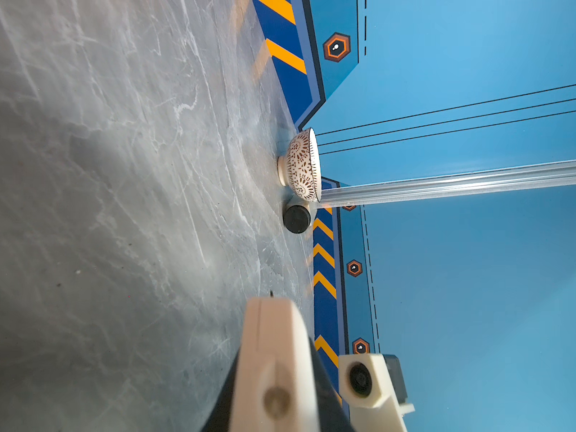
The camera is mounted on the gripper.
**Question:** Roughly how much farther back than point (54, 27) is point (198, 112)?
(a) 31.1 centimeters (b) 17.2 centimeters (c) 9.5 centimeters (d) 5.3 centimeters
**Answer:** c

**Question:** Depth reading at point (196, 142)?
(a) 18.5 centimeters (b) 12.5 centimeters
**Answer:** a

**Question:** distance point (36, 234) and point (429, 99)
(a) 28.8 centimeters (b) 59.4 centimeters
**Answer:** b

